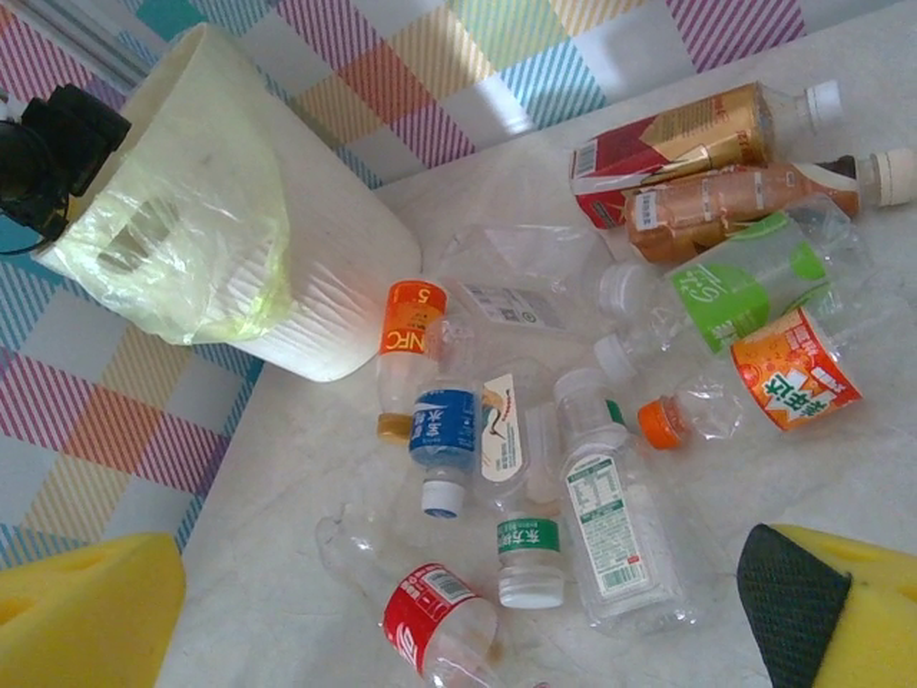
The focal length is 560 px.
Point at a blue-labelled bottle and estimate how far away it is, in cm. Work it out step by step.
Location: (444, 445)
Edges: (444, 377), (444, 516)
Apparent size = 516 - 377 = 139 px
Physical size ≈ 10.5 cm
Depth = focal length * physical size / apparent size = 560 * 10.5 / 139 = 42.3 cm
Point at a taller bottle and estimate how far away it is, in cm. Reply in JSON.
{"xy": [747, 125], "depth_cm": 37.2}
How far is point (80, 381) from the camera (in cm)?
67.6
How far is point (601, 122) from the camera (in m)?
0.56
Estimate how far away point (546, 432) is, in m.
0.38
